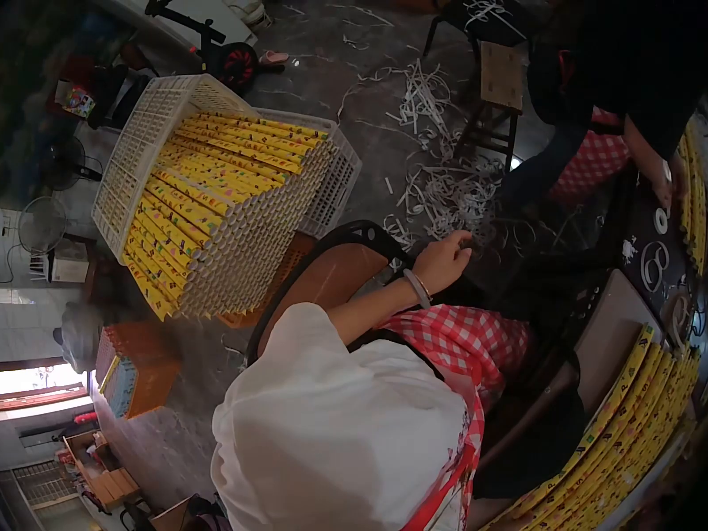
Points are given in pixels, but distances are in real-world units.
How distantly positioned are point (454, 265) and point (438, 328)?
0.131 metres

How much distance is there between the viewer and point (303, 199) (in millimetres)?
888

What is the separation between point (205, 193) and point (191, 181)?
0.103 meters

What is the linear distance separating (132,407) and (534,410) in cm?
226.5

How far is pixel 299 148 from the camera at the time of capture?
76.5cm

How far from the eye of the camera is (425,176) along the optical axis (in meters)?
1.212

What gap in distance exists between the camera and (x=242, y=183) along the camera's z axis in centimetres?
70.1

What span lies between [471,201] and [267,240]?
904 millimetres

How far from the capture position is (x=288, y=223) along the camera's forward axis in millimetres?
877

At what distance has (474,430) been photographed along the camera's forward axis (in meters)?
0.221

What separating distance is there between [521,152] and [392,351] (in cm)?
133.7

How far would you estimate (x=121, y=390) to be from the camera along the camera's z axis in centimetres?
113.7

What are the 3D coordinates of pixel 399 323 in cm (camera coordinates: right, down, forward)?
(7.8, 9.8, 45.2)

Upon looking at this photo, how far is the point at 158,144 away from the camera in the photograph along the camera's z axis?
0.578 meters

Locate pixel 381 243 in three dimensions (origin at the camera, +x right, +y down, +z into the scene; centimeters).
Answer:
(6.3, -4.9, 61.0)

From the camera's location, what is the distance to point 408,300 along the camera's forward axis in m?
0.360

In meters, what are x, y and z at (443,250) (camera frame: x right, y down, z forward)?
(0.128, -0.021, 0.372)
